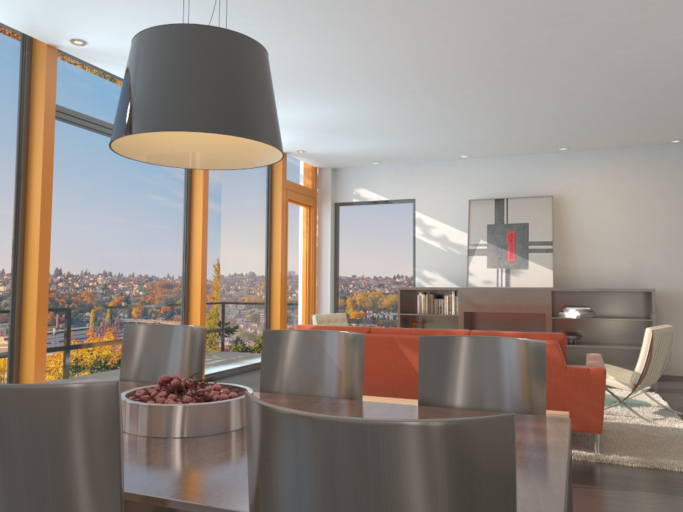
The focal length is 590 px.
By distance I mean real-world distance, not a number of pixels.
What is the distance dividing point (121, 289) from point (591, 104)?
17.4 feet

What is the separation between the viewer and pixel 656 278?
26.6ft

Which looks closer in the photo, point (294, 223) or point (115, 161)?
point (115, 161)

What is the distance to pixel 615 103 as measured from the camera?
636 cm

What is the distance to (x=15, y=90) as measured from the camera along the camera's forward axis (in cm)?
482

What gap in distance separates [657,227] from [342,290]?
4.77 meters

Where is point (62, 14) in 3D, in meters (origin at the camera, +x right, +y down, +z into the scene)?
(-2.05, -1.74, 4.35)

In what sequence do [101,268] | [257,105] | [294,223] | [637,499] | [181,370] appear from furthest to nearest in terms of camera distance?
[294,223] > [101,268] > [637,499] > [181,370] > [257,105]

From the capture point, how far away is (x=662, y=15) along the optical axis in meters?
4.30

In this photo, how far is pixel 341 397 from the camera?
2490mm

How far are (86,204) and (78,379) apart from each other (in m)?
1.60

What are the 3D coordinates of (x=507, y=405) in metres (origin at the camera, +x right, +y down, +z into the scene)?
(0.63, 0.59, 2.25)

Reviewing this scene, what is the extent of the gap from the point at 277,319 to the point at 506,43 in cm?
518

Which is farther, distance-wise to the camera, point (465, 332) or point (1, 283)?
point (1, 283)

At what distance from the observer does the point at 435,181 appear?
30.6ft

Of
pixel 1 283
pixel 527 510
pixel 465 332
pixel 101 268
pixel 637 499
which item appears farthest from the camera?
pixel 101 268

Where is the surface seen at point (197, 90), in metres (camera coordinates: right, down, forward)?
(-0.42, -0.47, 1.74)

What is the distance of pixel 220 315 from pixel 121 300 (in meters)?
1.77

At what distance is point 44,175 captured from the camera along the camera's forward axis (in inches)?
190

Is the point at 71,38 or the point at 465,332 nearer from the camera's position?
the point at 465,332

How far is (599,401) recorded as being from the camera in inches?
155

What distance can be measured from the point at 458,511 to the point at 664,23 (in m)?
4.70

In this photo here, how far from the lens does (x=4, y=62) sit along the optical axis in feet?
15.5
